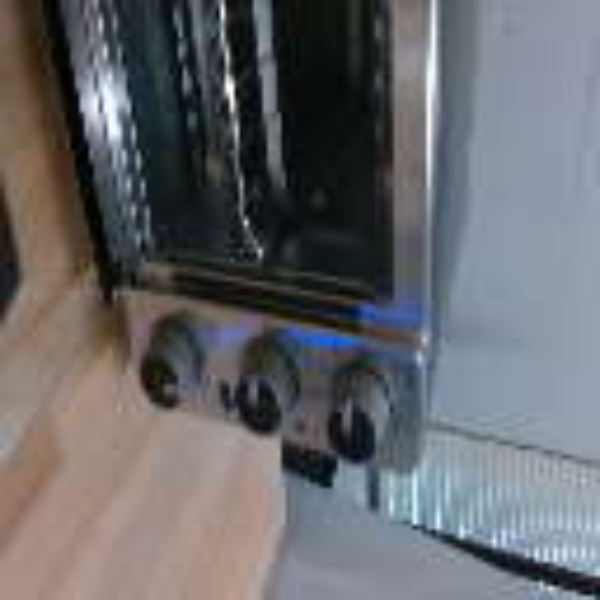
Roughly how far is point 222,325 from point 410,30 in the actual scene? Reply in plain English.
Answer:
My estimate is 166 mm.
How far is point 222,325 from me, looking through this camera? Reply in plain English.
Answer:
It's about 350 mm away.
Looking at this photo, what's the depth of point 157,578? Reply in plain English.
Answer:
Its depth is about 473 mm.
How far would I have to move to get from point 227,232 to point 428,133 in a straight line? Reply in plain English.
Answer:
My estimate is 150 mm.
